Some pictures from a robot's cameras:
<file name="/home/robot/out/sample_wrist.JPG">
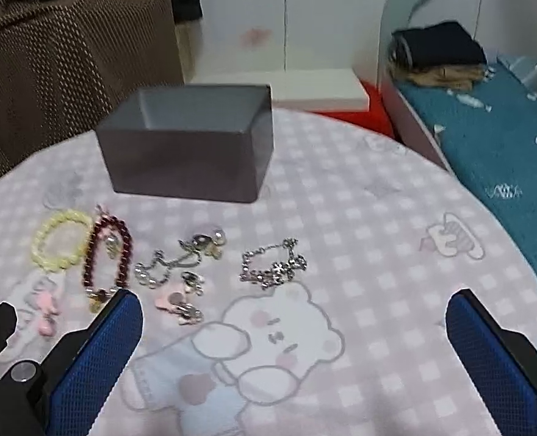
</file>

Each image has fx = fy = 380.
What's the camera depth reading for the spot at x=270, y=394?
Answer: 19.3cm.
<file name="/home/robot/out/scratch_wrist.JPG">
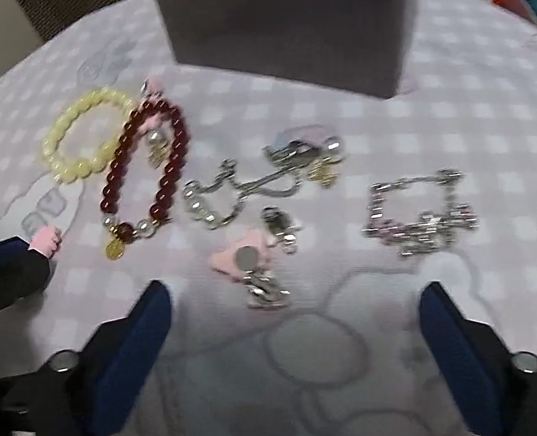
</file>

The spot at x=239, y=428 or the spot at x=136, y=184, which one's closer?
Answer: The spot at x=239, y=428.
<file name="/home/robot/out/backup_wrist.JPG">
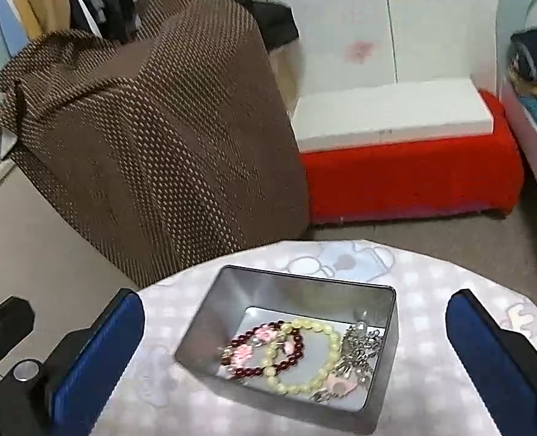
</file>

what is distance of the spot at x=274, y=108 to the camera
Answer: 95.4cm.
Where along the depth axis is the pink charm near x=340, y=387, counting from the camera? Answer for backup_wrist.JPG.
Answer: 26.9cm.
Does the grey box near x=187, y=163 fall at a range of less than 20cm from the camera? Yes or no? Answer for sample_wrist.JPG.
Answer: No.
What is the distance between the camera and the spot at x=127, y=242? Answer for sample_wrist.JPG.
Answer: 28.5cm.
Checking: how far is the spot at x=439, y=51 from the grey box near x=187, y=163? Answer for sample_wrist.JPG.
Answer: 112.1cm.
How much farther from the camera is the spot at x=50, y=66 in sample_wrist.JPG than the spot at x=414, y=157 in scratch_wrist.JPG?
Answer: 47.9cm.
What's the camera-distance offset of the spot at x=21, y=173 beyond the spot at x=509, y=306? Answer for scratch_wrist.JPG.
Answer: 7.6cm.
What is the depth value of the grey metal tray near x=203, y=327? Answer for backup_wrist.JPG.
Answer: 28.9cm.
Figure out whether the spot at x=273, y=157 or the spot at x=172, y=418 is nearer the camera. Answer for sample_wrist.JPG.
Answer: The spot at x=172, y=418.
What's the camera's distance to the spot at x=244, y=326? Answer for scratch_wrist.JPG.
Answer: 13.2cm.
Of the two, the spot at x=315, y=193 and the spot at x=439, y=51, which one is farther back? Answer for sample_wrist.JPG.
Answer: The spot at x=439, y=51.
